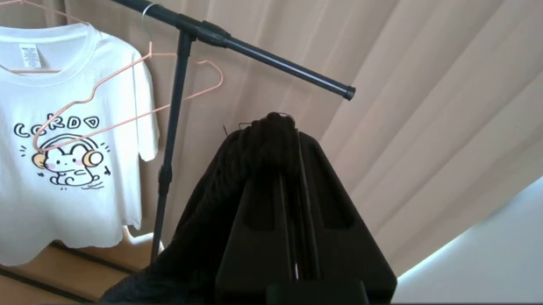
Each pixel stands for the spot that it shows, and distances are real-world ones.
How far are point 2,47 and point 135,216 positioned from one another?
0.69 meters

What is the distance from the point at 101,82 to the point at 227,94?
0.31 meters

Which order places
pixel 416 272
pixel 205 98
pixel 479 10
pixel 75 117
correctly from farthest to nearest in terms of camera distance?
pixel 416 272 → pixel 205 98 → pixel 75 117 → pixel 479 10

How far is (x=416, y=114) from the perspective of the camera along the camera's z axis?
726mm

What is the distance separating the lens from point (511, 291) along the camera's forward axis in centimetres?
79.4

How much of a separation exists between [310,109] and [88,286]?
1.17 metres

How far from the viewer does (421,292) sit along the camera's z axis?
1098mm

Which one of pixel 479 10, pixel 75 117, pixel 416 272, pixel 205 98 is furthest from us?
pixel 416 272

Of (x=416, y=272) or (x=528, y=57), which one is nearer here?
(x=528, y=57)

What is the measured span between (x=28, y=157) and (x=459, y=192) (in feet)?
3.85

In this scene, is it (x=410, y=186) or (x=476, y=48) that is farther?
(x=410, y=186)

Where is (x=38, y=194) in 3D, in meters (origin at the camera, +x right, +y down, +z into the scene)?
(-0.645, 0.115, 0.768)

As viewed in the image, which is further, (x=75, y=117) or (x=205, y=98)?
(x=205, y=98)

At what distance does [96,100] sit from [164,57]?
0.707ft

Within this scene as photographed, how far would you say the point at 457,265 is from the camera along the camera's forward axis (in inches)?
39.05

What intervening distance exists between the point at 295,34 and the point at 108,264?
4.118 feet

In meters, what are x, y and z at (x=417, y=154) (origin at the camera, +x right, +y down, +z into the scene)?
(0.406, 0.006, 0.801)

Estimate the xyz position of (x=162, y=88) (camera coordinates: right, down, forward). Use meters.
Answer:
(-0.317, -0.188, 0.826)

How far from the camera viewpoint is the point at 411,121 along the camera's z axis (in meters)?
0.74

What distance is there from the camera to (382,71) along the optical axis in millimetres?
677

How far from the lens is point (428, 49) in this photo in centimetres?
62.9

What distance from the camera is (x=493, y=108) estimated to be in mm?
677

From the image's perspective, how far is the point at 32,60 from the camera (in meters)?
0.55
